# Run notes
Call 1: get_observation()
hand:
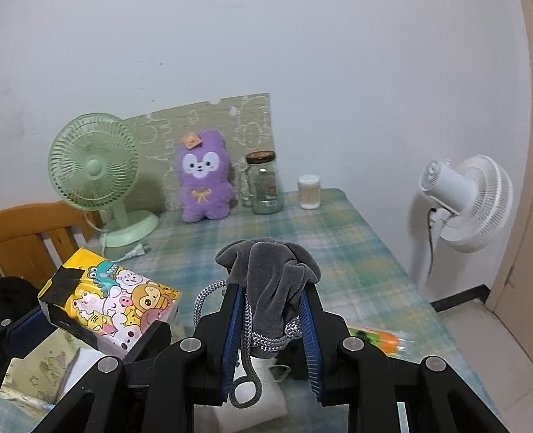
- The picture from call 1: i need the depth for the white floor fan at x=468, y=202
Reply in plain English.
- The distance from the camera to the white floor fan at x=468, y=202 is 58.9cm.
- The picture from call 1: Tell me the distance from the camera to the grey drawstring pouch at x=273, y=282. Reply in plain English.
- Measured from the camera, the grey drawstring pouch at x=273, y=282 is 11.2cm away.
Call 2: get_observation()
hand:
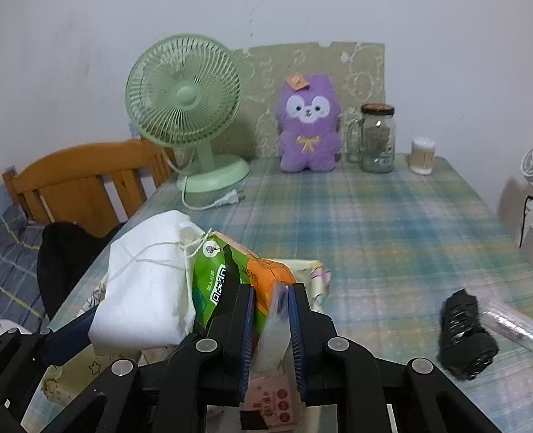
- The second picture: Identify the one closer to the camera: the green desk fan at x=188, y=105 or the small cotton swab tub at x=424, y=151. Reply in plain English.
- Between the green desk fan at x=188, y=105 and the small cotton swab tub at x=424, y=151, the lens is nearest to the green desk fan.
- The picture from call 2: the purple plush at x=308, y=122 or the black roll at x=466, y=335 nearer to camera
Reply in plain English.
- Of the purple plush at x=308, y=122 and the black roll at x=466, y=335, nearest the camera position is the black roll.
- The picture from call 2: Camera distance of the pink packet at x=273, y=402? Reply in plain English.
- The camera's distance to the pink packet at x=273, y=402 comes out to 18.6cm.
